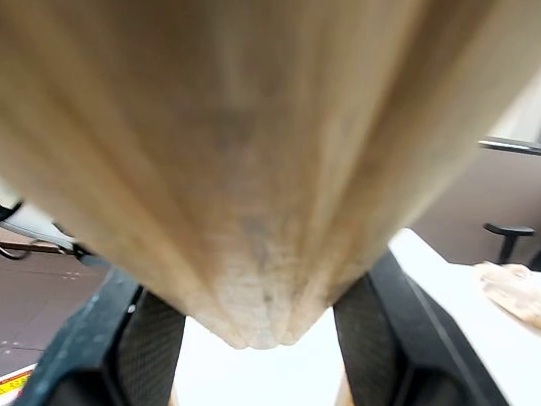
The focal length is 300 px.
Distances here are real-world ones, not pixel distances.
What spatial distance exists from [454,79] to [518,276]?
2.684 ft

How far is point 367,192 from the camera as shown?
4.8 centimetres

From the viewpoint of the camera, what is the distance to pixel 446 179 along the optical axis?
0.164 ft

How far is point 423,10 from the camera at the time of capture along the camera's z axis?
3.3 centimetres

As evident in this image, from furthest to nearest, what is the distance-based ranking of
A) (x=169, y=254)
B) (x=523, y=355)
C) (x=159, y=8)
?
(x=523, y=355) > (x=169, y=254) > (x=159, y=8)

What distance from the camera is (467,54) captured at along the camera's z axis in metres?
0.04

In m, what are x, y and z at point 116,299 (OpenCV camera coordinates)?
(-0.032, 0.020, 0.063)

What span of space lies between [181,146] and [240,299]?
4.2cm

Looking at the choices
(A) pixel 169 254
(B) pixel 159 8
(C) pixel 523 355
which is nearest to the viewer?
(B) pixel 159 8

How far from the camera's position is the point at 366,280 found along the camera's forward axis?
65mm

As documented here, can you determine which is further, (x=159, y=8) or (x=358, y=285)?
(x=358, y=285)

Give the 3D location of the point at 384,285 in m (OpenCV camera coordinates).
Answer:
(0.024, 0.017, 0.064)

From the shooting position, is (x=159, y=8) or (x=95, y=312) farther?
(x=95, y=312)

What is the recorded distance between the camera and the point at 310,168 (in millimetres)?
43

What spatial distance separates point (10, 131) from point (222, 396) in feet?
1.36

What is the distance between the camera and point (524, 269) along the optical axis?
68.1cm

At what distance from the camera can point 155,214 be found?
0.05 meters

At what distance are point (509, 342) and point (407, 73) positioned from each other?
0.69 metres

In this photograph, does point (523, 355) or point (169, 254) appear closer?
point (169, 254)

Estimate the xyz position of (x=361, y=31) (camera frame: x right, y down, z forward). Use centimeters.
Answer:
(1.0, -1.9, 3.4)

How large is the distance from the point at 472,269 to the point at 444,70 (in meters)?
0.85

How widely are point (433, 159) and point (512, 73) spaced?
13 mm

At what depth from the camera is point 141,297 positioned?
2.49 inches
